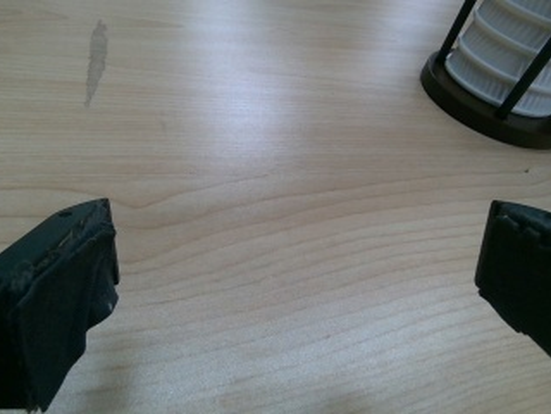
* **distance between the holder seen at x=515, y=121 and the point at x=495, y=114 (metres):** 0.013
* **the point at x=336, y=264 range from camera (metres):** 0.145
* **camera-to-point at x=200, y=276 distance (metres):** 0.128
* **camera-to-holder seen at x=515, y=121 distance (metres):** 0.234
